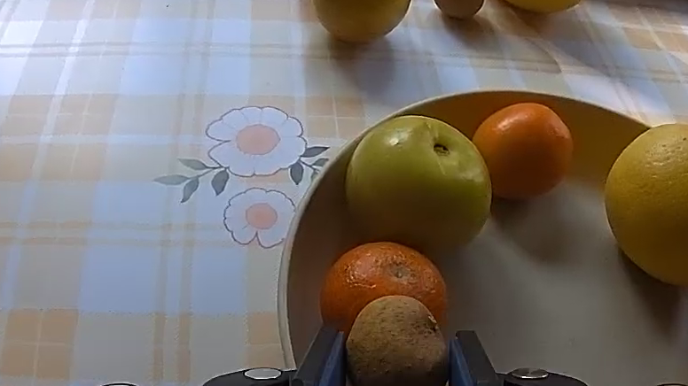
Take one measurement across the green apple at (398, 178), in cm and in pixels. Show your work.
Real span ≈ 4.9 cm
Endpoints: (346, 167), (491, 199)
Span in the image = √((491 - 346)² + (199 - 167)²) = 148 px
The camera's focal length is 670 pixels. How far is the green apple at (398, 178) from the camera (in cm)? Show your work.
Distance = focal length × real span / span in the image = 670 × 4.9 / 148 = 22.2 cm
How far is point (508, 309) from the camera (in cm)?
23.1
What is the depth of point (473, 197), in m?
0.213
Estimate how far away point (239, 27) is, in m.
0.314
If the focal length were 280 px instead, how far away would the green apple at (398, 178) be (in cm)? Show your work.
Distance = focal length × real span / span in the image = 280 × 4.9 / 148 = 9.3 cm
